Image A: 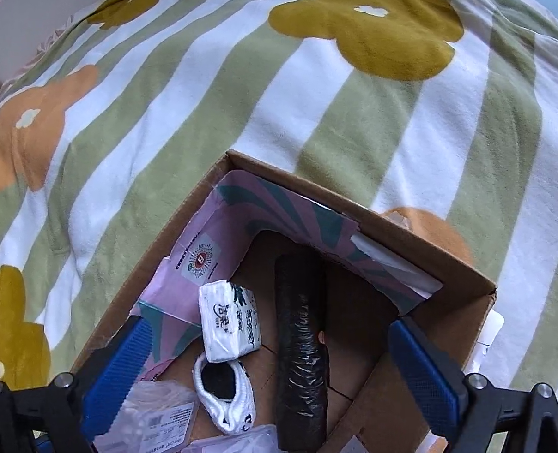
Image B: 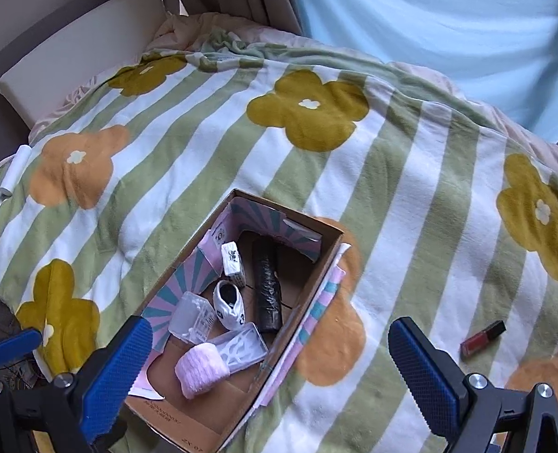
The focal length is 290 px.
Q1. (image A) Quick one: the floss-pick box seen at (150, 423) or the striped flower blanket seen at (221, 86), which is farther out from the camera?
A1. The striped flower blanket.

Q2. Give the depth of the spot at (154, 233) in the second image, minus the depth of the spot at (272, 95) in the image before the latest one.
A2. 200 millimetres.

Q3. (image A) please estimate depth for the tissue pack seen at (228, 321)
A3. Approx. 150 millimetres.

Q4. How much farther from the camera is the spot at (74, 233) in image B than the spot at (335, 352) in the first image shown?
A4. 271 millimetres.

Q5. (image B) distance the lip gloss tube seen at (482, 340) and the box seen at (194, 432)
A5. Approx. 419 millimetres.

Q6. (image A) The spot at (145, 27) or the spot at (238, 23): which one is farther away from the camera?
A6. The spot at (145, 27).

